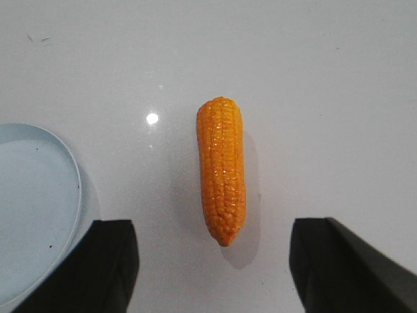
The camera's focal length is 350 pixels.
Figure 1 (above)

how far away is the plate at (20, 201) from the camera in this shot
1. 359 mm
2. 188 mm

1

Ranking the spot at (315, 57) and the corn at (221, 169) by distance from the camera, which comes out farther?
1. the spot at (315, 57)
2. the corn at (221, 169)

1

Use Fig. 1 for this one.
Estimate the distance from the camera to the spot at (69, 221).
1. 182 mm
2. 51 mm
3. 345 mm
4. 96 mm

3

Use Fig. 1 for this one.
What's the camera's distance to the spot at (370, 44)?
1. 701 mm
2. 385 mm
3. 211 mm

2

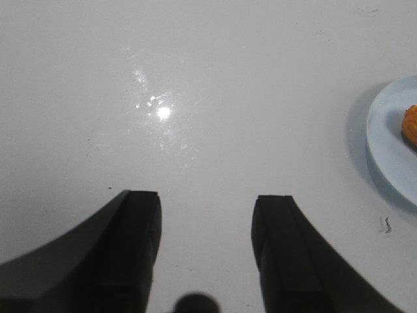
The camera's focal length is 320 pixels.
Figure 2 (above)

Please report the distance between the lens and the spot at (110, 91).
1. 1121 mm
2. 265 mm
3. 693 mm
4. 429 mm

4

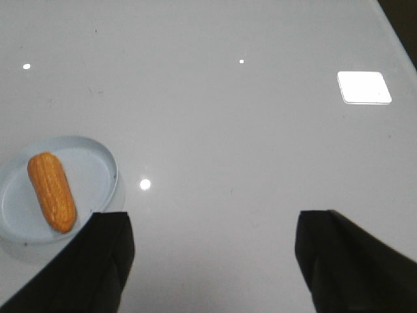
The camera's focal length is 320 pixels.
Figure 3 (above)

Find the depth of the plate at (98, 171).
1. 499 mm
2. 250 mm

1

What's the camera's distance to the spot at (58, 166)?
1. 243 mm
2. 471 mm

2

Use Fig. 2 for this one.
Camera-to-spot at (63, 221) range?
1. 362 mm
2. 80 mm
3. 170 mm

1

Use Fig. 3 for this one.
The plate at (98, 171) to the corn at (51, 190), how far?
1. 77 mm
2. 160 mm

1

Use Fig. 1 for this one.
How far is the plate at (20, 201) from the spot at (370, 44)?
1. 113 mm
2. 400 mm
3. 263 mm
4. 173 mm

2

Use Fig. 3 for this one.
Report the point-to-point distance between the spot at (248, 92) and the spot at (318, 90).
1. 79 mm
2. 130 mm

2

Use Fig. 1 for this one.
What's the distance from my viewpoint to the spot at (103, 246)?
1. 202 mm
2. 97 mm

2

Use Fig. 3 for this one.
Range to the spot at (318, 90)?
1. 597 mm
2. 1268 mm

1

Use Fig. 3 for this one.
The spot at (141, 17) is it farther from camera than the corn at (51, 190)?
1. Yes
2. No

1

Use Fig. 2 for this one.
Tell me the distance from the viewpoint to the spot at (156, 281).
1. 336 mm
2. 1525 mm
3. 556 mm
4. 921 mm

1

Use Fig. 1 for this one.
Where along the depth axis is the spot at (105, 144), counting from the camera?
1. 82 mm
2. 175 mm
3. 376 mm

3

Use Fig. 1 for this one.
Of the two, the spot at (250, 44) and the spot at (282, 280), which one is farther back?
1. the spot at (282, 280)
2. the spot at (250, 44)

2

